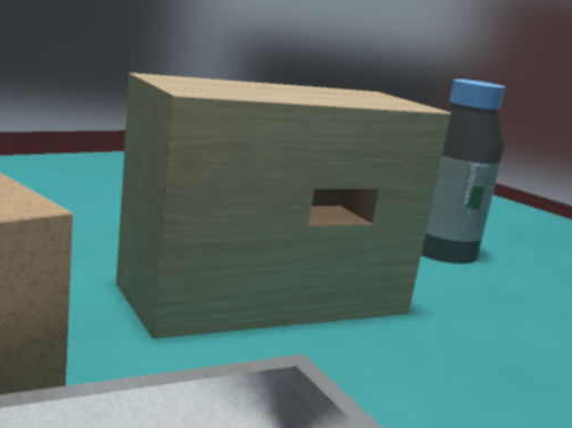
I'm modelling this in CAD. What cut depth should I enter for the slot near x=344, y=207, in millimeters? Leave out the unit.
29
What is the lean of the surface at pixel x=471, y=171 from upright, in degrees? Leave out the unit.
0
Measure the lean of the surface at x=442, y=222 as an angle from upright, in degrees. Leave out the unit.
0
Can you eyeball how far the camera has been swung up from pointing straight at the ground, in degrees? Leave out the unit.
74
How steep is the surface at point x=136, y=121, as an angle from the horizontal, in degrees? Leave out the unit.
90
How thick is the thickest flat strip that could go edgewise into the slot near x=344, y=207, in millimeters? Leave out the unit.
17
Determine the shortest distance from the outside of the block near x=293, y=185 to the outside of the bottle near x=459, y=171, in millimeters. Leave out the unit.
68
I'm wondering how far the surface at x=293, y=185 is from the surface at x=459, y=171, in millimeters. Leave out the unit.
163
